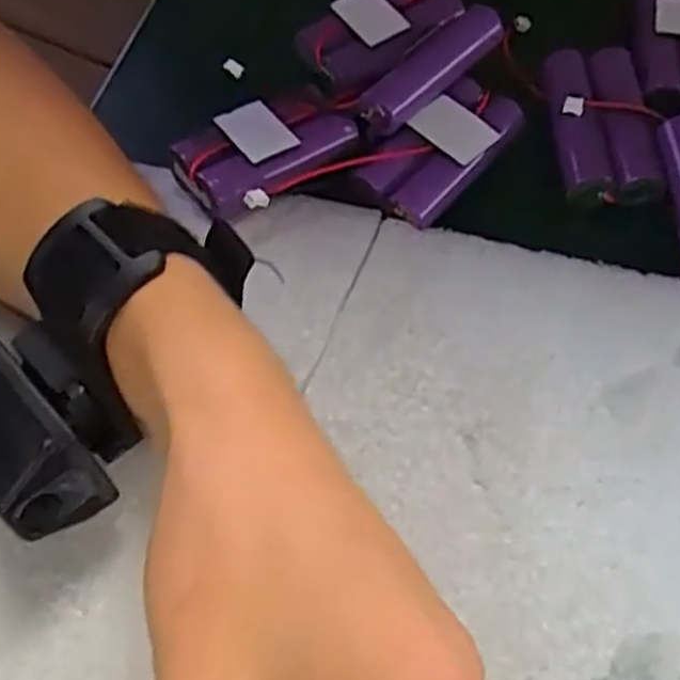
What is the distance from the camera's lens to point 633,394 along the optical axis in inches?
10.25

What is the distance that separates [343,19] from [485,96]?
0.241 ft

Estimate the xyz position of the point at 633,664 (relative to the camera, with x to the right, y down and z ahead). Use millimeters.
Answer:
(83, 91, 225)

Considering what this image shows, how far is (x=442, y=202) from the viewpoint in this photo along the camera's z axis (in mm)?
310

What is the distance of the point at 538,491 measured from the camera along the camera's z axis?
248mm

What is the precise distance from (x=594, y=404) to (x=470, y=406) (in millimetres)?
40

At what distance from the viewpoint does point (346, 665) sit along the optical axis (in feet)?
0.527

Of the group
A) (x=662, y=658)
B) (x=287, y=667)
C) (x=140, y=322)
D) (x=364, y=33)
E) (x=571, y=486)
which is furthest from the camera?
(x=364, y=33)

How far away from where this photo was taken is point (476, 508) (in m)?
0.247

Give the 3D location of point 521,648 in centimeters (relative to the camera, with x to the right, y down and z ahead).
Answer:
(5.2, 8.8, 22.8)

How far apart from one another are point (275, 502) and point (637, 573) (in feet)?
0.396

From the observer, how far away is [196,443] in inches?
7.18

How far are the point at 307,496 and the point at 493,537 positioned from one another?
0.085 meters

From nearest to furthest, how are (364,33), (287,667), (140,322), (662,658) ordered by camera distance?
(287,667) < (140,322) < (662,658) < (364,33)

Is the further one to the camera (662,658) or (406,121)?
(406,121)

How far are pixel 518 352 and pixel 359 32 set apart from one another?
0.520ft

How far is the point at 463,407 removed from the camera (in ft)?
0.857

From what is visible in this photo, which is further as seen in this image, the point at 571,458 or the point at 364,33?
the point at 364,33

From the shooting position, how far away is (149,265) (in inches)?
8.37

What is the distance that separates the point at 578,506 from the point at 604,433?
2.5 cm

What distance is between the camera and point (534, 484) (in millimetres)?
249

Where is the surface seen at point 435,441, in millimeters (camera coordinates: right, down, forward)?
(30, 32, 256)
